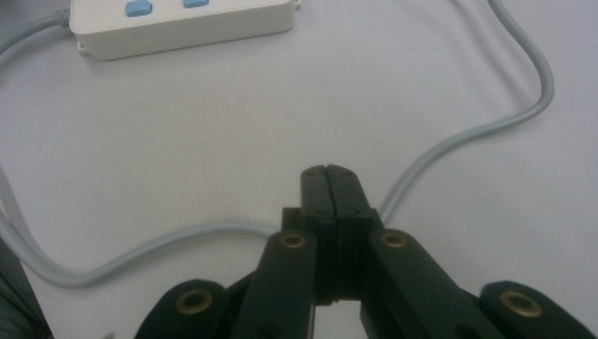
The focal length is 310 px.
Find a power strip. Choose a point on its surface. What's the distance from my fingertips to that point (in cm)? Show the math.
Where the fingertips would meet: at (322, 187), depth ≈ 11.2 cm
Power strip: at (123, 28), depth ≈ 21.9 cm
Ahead = object depth - fingertip depth = 21.9 - 11.2 = 10.7 cm
Right of the fingertips ≈ -13.5 cm
Down from the fingertips ≈ -10.7 cm
Straight-line distance = √(ahead² + right² + down²) = √(10.7² + (-13.5)² + (-10.7)²) = 20.3 cm
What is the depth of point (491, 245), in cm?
19.3
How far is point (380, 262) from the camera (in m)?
0.065
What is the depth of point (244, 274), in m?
0.185
